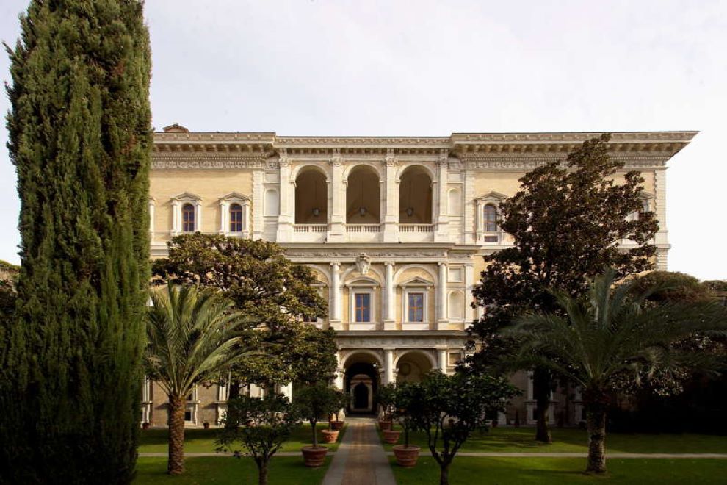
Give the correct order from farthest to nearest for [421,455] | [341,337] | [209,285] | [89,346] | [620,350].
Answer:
[341,337] → [209,285] → [421,455] → [620,350] → [89,346]

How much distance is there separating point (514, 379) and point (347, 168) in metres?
16.4

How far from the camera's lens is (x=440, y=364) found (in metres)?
34.0

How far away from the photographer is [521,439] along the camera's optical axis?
26703 mm

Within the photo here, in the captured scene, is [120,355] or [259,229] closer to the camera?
[120,355]

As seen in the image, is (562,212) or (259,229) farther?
(259,229)

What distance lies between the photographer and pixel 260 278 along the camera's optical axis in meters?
26.8

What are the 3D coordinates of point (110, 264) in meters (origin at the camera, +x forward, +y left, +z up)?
(11.41, 5.01, -0.44)

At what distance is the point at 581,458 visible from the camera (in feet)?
69.8

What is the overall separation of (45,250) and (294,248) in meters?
24.2

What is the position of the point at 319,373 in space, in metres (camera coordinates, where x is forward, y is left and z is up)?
(27.03, 2.05, -6.15)

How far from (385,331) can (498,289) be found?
10.1m

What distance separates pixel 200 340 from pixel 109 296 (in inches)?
270

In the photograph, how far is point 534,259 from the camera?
2512 cm

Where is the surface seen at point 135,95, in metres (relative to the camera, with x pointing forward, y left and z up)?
(12.33, 4.88, 3.15)

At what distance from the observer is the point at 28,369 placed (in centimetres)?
1057

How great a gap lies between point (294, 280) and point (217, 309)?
886cm

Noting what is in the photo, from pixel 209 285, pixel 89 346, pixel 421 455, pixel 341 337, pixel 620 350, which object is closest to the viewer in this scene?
pixel 89 346

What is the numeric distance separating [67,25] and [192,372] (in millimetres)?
10858

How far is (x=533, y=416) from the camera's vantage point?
34250mm

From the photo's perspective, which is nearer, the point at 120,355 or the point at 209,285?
the point at 120,355

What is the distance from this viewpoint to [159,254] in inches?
1372

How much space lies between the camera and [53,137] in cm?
1113
